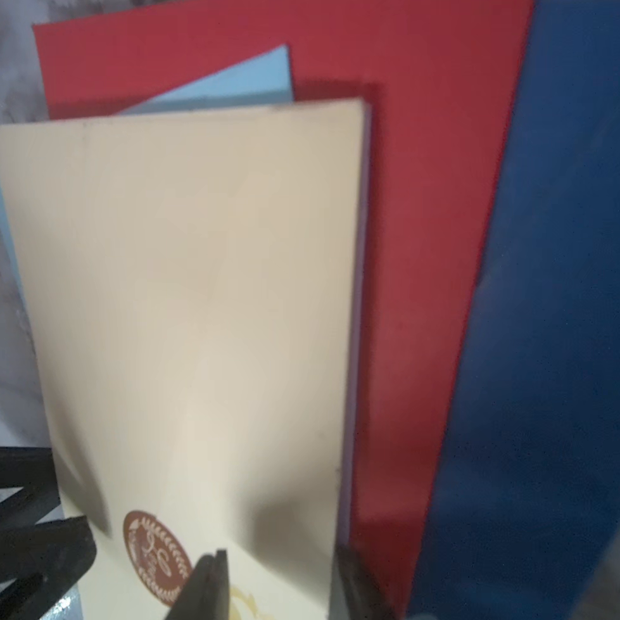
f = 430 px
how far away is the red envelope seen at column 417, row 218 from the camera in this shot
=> roughly 2.7 inches
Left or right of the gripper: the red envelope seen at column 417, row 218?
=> right
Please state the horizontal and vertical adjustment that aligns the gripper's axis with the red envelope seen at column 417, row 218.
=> right: 0.8 inches; up: 2.9 inches
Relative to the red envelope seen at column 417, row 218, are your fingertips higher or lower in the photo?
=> lower
